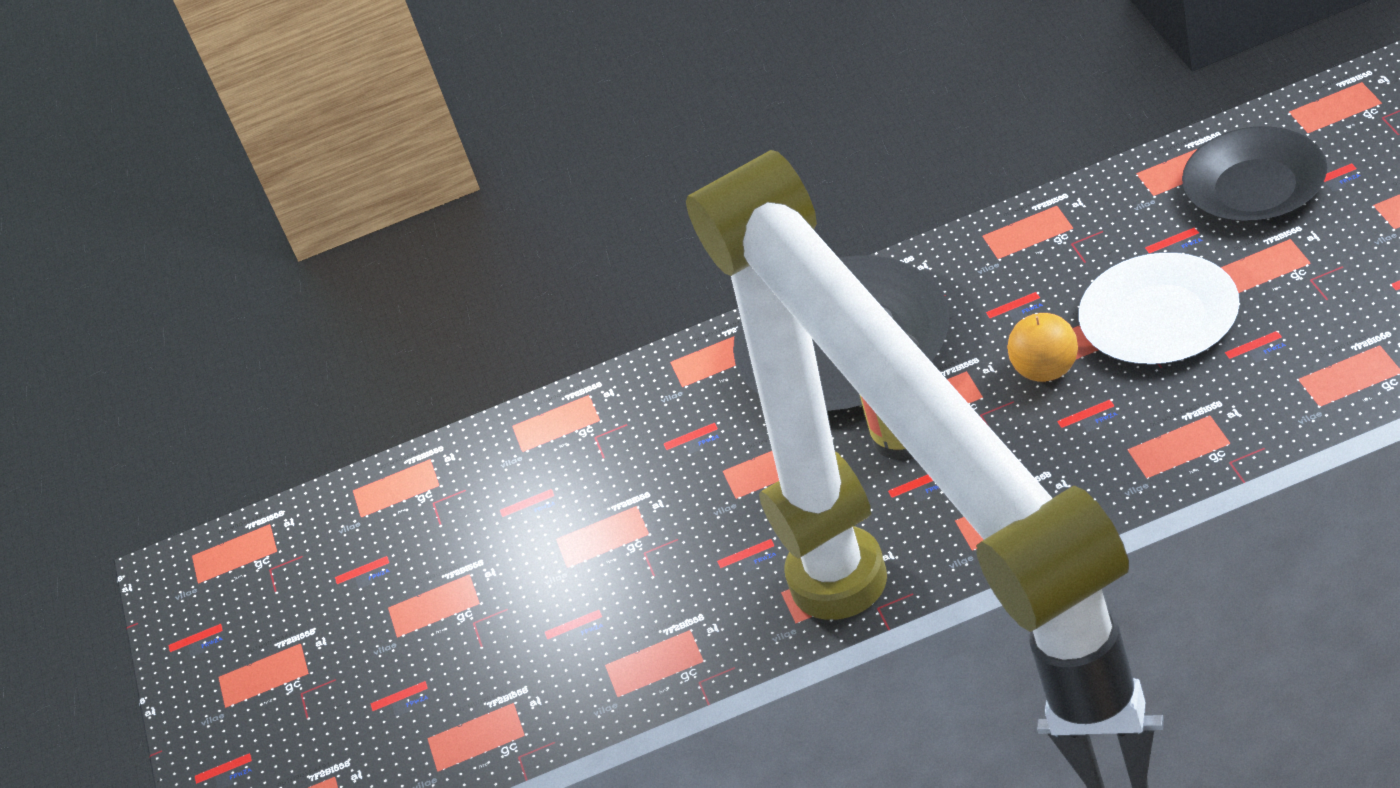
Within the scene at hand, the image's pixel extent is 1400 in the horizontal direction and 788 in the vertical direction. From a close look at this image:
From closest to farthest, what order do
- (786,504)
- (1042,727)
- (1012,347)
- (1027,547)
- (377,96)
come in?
(1027,547)
(1042,727)
(786,504)
(1012,347)
(377,96)

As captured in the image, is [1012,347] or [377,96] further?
[377,96]

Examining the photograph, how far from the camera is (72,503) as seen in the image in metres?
3.828

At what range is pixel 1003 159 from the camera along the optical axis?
387.8cm

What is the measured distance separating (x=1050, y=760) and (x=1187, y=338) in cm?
53.3

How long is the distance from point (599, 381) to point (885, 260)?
32.1cm

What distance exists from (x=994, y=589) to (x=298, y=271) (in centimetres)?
268.1

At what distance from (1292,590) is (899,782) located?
13.81 inches

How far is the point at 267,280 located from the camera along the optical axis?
161.99 inches

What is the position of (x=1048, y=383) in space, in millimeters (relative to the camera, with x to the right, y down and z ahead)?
(339, -10, 2321)

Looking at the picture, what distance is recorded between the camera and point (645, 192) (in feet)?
13.247

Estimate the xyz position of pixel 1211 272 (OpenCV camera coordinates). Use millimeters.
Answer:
(504, -120, 2355)

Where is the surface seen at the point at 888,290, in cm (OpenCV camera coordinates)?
(19.4, -10.6, 245.4)

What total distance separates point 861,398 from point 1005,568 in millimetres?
719

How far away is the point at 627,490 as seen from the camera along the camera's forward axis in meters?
2.355

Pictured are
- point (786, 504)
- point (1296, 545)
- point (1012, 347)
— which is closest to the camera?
point (1296, 545)

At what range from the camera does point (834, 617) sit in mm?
2169

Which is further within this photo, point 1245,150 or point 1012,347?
point 1245,150

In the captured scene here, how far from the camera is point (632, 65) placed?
430.2cm

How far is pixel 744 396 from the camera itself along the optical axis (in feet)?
7.902

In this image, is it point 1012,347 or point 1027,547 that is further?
point 1012,347

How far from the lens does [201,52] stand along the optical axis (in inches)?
150.14

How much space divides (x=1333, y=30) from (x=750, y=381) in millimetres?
1901
